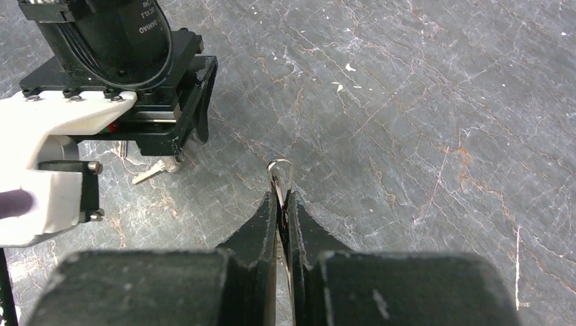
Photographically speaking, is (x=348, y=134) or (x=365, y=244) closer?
(x=365, y=244)

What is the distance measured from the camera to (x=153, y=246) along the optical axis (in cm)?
24.8

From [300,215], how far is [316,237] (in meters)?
0.021

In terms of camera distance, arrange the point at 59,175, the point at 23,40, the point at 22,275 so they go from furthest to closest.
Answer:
the point at 23,40
the point at 22,275
the point at 59,175

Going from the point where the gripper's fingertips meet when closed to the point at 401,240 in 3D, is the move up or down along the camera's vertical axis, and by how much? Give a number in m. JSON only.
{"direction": "down", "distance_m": 0.049}

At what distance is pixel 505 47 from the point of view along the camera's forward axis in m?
0.303

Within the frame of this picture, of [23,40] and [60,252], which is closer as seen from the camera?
[60,252]

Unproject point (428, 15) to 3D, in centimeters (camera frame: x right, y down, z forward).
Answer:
(15.3, -15.9, 31.3)

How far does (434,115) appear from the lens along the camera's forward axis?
28.2cm

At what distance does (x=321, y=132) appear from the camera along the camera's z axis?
0.276 m

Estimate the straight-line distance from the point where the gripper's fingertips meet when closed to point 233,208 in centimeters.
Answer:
11.8

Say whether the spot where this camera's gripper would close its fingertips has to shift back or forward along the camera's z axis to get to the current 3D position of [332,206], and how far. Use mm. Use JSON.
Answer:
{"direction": "forward", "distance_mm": 108}

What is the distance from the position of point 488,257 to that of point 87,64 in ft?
1.034

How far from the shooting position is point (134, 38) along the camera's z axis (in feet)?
0.478

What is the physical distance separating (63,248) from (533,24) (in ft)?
1.663

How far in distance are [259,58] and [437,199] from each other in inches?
8.49

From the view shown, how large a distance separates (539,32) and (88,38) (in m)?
0.407

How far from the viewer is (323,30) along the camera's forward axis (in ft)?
1.008

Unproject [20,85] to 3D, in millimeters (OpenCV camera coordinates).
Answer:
(-134, -40, 147)

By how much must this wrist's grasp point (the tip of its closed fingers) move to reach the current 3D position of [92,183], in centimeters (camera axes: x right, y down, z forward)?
(-8.6, -0.8, -1.9)

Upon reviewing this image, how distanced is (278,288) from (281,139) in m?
0.203

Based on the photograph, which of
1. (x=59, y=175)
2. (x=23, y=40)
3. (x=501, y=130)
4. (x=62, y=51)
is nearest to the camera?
(x=59, y=175)

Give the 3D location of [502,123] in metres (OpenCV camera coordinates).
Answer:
(0.208, -0.039, 0.280)

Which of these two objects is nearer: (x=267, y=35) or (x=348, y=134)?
(x=348, y=134)

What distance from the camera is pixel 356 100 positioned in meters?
0.286

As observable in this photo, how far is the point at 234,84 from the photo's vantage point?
290mm

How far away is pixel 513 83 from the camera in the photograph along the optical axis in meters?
0.291
